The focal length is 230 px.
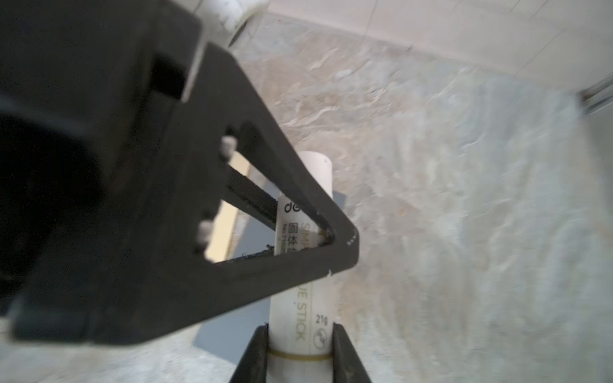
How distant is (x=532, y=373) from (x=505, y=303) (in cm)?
7.4

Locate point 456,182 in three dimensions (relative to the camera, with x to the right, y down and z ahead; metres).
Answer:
(0.225, -0.011, 0.363)

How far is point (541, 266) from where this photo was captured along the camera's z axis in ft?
1.089

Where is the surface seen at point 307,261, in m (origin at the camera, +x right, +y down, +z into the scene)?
(0.000, 0.021, 0.073)

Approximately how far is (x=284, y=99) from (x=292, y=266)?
0.342m

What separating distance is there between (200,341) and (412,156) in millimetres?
365

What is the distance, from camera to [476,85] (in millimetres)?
449

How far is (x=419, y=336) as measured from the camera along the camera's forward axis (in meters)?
0.271

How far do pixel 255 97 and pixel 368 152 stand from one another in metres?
0.311

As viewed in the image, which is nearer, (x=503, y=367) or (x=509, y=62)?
(x=503, y=367)

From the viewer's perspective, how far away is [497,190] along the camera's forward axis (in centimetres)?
36.9

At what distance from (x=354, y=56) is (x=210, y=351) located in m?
0.470

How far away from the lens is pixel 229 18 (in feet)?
0.322

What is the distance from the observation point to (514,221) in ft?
1.155

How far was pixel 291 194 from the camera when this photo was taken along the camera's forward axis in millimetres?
81

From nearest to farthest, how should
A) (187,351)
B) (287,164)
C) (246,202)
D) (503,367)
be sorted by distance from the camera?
(287,164) → (246,202) → (187,351) → (503,367)

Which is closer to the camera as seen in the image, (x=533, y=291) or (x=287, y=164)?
(x=287, y=164)

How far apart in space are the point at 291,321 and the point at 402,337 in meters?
0.249

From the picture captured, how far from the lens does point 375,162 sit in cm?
35.2

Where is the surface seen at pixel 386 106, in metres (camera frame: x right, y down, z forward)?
(0.130, -0.129, 0.398)

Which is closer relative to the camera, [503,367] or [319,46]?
[503,367]

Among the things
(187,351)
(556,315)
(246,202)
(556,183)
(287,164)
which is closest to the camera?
(287,164)

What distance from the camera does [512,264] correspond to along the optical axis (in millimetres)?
326
